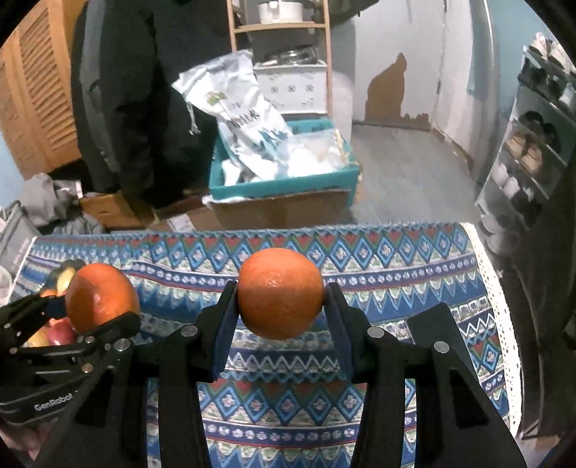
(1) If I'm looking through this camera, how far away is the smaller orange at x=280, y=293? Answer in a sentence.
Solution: In camera coordinates, the smaller orange at x=280, y=293 has a depth of 3.8 inches.
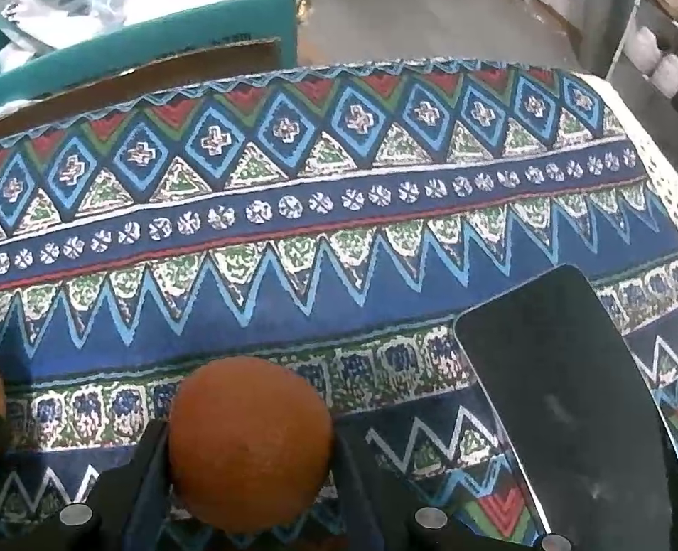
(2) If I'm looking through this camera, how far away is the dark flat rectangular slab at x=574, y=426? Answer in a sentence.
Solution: In camera coordinates, the dark flat rectangular slab at x=574, y=426 has a depth of 5.7 inches.
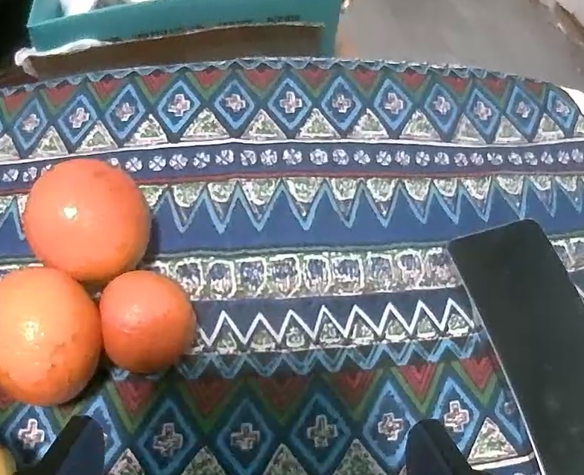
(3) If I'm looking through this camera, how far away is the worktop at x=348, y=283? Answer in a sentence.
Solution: In camera coordinates, the worktop at x=348, y=283 has a depth of 9.7 inches.
